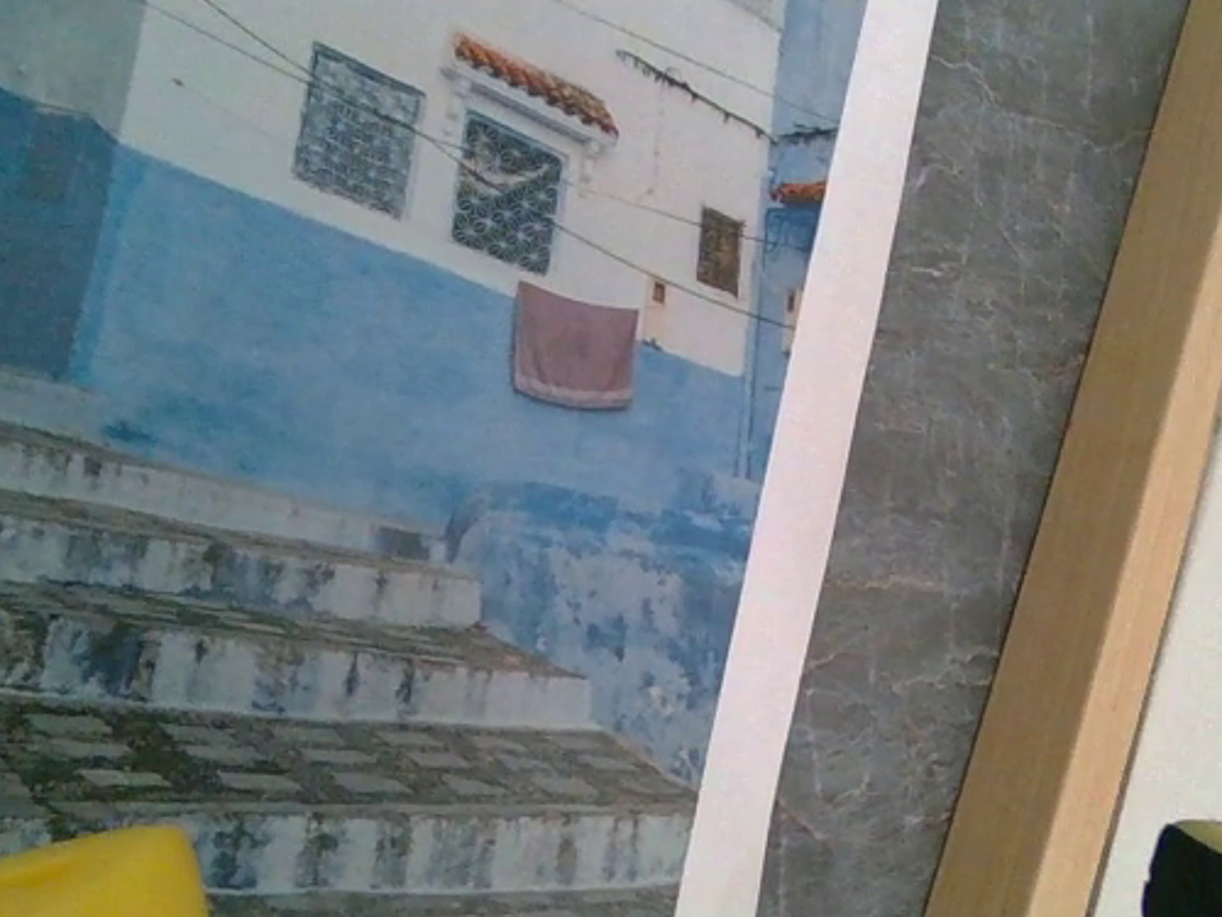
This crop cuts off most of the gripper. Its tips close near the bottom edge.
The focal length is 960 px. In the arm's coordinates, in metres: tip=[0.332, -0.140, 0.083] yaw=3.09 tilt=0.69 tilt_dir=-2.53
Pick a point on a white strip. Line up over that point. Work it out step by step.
White strip: at (714, 913)
Spot straight below the gripper: (439, 725)
Error right in the picture ≈ 0.051 m
Error up in the picture ≈ -0.042 m
Picture right, in the arm's axes = (cos(yaw), sin(yaw)) = (cos(3.09), sin(3.09)) = (-0.999, 0.052)
Picture up, in the arm's axes = (-sin(yaw), cos(yaw)) = (-0.052, -0.999)
Move = error right × picture right + error up × picture up = 0.051 × (-0.999, 0.052) + (-0.042) × (-0.052, -0.999) = (-0.049, 0.045) m
Goal = tip + move = (0.332, -0.140) + (-0.049, 0.045) = (0.283, -0.095) m
Length of the move = √((-0.049)² + 0.045²) = 0.067 m
Lined up before the move (within 0.02 m)? 0.067 ≥ 0.02, so no
